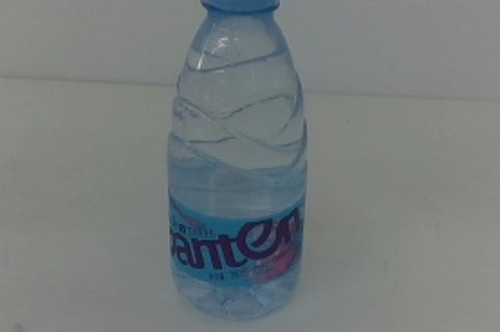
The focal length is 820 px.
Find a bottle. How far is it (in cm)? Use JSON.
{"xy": [239, 166], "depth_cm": 34.9}
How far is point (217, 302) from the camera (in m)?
0.385
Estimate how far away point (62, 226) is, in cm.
45.8
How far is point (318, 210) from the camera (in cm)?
48.5
